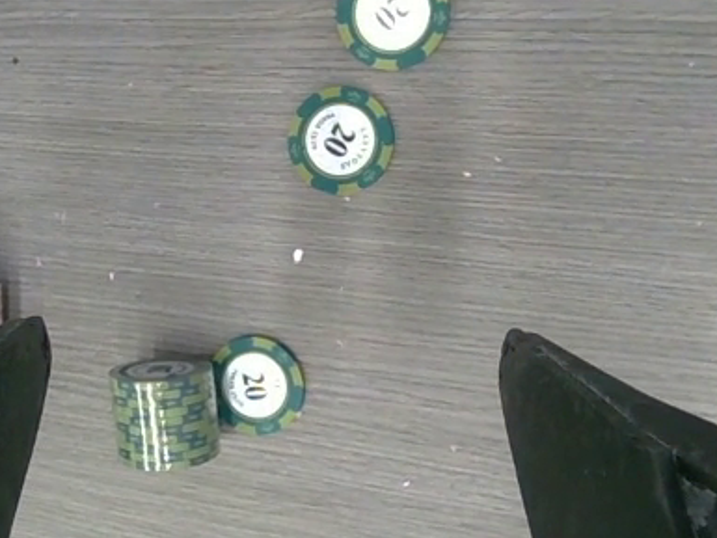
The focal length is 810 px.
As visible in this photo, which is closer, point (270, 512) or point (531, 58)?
point (531, 58)

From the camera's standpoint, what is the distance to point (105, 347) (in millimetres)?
332

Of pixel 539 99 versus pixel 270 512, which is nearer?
pixel 539 99

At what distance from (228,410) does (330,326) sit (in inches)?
2.16

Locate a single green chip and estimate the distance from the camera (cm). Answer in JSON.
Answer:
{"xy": [257, 382], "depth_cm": 31.7}

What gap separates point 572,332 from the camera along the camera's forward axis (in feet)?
0.968

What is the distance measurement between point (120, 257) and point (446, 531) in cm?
16.9

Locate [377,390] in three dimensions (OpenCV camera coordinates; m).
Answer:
(0.006, 0.046, 0.312)

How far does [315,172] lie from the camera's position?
0.303 metres

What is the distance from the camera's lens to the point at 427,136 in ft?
0.970

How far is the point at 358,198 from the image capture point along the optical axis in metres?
0.304

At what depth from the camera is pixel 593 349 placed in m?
0.295

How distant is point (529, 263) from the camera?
0.968 feet

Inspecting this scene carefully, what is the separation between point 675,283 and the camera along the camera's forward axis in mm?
287

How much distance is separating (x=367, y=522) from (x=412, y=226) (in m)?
0.118

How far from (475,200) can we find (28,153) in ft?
0.607

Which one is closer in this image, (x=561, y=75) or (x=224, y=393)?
(x=561, y=75)

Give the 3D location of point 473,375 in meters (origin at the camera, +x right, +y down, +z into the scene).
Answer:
(0.042, 0.039, 0.304)
